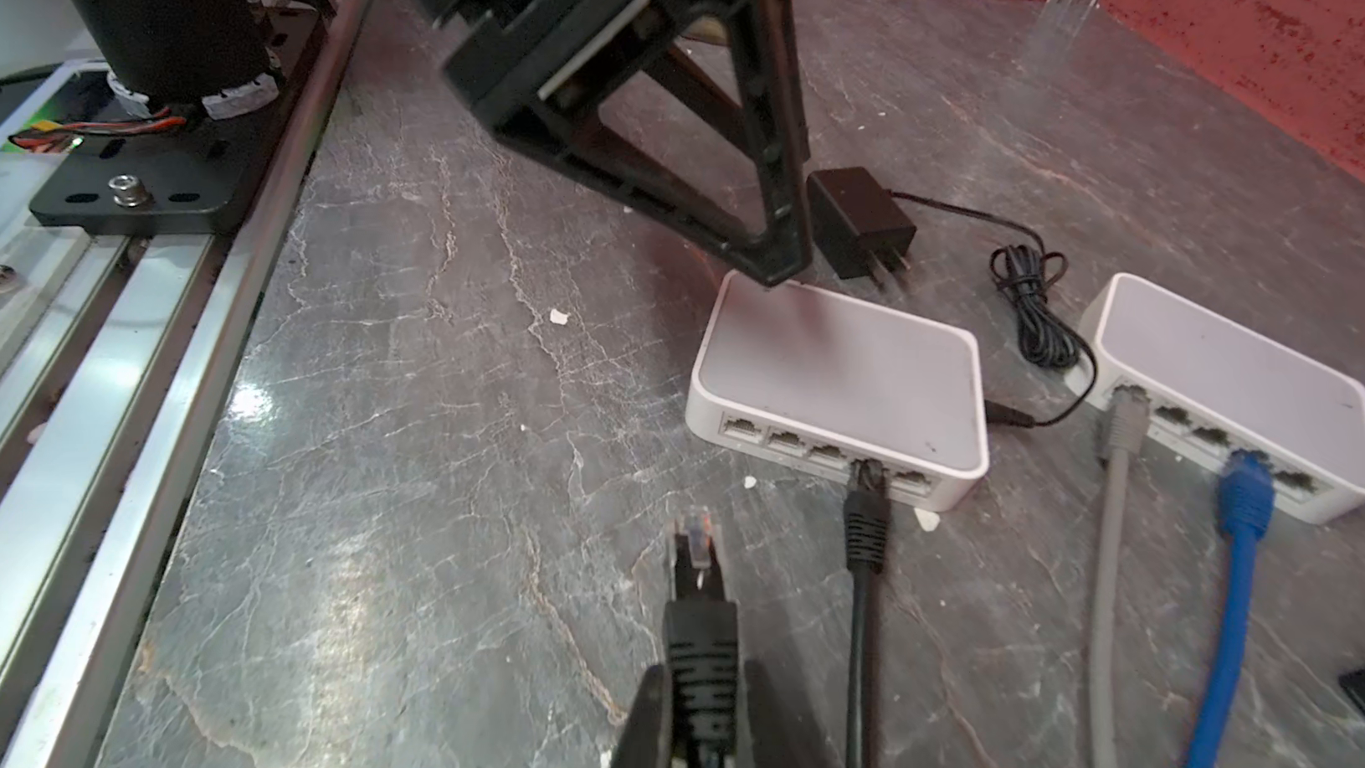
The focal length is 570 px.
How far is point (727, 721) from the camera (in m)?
0.09
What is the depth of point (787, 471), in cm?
20.2
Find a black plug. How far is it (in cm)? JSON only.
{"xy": [864, 231], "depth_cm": 25.6}
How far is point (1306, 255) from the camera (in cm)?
34.4
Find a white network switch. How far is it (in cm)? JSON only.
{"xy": [1237, 392], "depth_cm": 22.6}
